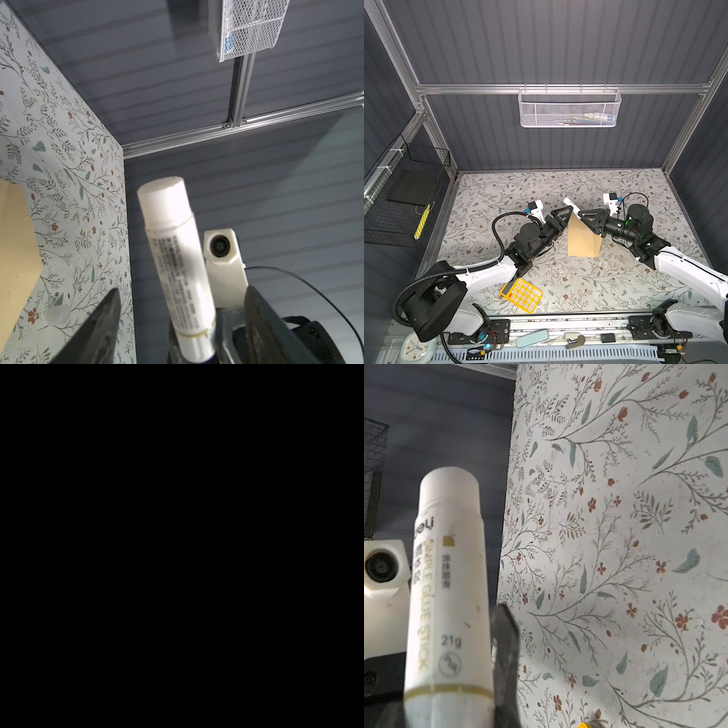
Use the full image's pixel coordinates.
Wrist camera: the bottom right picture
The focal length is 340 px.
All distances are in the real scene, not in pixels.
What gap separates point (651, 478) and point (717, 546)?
9.8 cm

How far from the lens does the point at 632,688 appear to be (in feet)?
1.25

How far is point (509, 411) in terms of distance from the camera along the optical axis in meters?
0.80

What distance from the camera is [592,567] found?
0.45 m

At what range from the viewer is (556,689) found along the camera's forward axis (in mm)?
493

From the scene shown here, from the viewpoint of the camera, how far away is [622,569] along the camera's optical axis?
0.41 m

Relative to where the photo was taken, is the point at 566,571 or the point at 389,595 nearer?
the point at 389,595

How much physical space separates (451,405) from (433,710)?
0.76 m

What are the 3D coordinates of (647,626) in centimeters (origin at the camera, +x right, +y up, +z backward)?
(9.0, -7.1, -37.3)

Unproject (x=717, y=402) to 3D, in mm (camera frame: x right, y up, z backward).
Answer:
(137, 114, -332)

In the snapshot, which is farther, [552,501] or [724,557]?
[552,501]

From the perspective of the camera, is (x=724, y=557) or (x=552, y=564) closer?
(x=724, y=557)

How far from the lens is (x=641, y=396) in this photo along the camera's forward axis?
1.342 ft

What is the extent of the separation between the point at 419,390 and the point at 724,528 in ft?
2.10

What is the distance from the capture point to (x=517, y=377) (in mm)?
726

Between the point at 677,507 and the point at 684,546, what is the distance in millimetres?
34

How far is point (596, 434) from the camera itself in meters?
0.47
